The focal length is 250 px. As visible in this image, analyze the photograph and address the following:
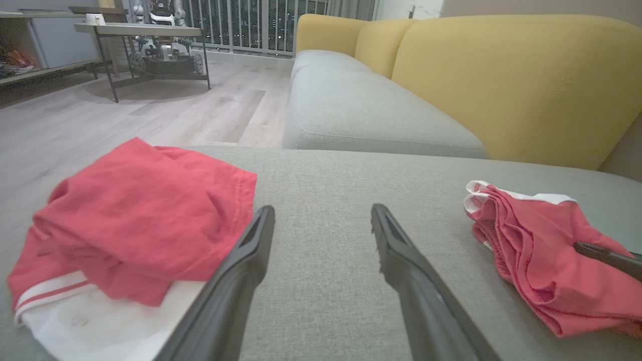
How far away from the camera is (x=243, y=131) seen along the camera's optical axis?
4.400ft

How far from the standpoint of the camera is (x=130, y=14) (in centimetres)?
208.1

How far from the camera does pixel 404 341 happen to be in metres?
0.169

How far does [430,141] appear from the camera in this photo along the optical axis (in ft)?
2.050

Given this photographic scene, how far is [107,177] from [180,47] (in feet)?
8.734

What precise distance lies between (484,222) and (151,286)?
0.968 feet

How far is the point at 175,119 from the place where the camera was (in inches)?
54.73

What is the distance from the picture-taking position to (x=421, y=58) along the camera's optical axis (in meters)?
1.118

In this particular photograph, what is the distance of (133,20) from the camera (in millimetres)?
2042

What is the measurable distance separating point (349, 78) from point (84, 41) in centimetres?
202.6

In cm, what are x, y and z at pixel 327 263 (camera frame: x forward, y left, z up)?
(21.8, -0.8, -8.0)

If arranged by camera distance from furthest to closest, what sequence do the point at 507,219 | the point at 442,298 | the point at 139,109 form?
the point at 139,109 > the point at 507,219 > the point at 442,298

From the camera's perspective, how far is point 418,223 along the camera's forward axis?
0.896 ft

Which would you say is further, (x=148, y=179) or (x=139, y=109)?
(x=139, y=109)

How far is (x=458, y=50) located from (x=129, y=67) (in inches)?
98.86

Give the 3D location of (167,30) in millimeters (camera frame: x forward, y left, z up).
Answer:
(1499, 943, 893)

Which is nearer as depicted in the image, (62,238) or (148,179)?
(62,238)

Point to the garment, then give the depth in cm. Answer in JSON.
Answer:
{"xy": [536, 245], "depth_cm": 19.2}
